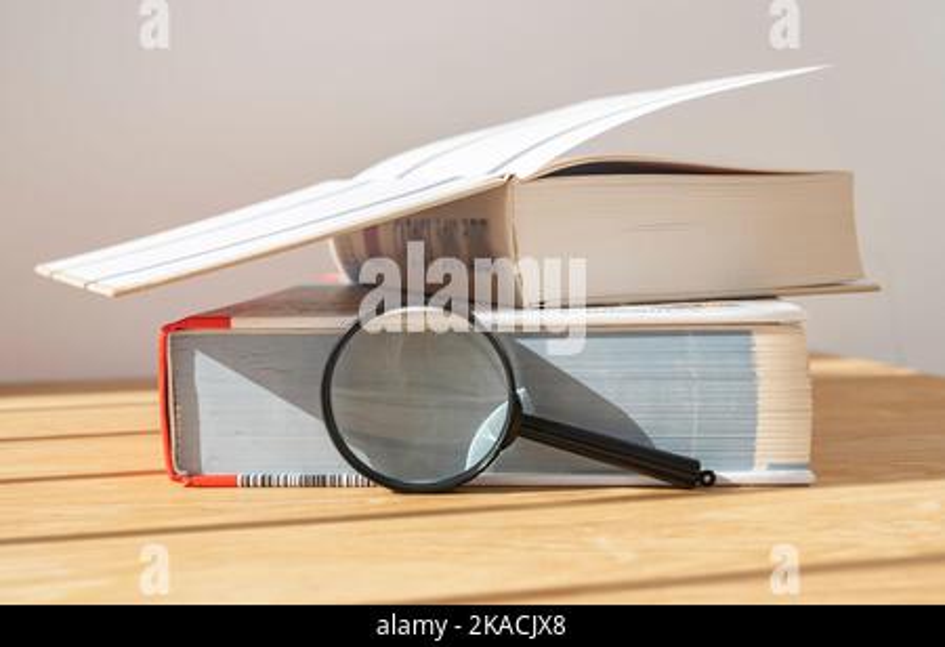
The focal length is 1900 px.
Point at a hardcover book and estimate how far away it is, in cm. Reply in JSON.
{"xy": [542, 215], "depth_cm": 59.0}
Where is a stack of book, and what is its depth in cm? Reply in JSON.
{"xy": [519, 209], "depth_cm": 58.6}
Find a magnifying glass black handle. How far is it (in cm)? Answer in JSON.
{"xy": [618, 452], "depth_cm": 56.9}
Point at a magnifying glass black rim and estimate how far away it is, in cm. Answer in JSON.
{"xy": [406, 484], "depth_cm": 57.2}
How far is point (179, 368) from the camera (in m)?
0.59
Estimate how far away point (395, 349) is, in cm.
57.5
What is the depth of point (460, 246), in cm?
61.5
